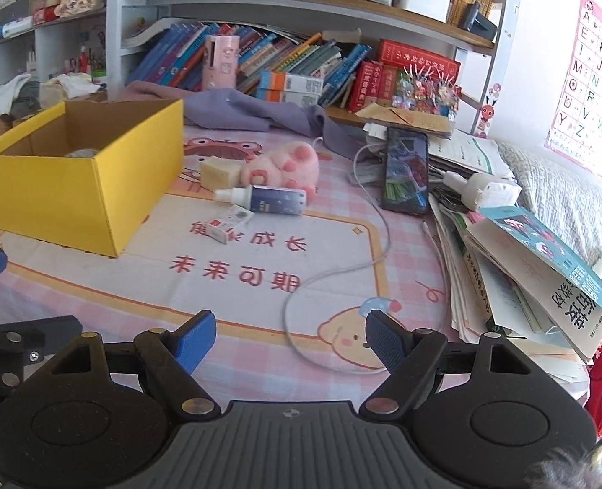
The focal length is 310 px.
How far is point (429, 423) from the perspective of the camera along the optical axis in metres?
0.049

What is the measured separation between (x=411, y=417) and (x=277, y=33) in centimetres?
79.0

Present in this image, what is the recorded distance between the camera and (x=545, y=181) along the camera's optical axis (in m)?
0.732

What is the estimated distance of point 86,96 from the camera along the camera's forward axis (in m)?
0.610

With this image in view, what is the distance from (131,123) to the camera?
40.0 cm

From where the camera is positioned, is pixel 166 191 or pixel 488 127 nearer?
pixel 166 191

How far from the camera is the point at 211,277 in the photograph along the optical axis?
301 mm

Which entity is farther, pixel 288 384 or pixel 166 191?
pixel 166 191

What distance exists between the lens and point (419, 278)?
348 millimetres

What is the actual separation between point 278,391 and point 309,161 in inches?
11.39

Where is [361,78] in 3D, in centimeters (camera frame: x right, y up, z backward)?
(15.0, 39.9, -67.3)

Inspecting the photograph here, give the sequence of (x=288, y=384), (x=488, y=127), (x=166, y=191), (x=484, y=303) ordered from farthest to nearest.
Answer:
(x=488, y=127), (x=166, y=191), (x=484, y=303), (x=288, y=384)

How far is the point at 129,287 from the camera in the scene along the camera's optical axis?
27.1cm

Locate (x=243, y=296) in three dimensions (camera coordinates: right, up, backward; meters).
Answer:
(-0.054, -0.049, -0.290)

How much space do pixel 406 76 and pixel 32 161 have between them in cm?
71.8

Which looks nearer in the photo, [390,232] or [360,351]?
[360,351]

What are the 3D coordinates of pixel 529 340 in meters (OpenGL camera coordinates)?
(0.227, -0.095, -0.239)

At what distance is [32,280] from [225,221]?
0.781 feet

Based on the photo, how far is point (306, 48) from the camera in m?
0.645

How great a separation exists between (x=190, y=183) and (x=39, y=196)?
225mm

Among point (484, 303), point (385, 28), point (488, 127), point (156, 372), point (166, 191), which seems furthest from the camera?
point (385, 28)

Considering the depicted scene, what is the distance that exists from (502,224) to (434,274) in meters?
0.107

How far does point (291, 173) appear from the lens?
0.404 m
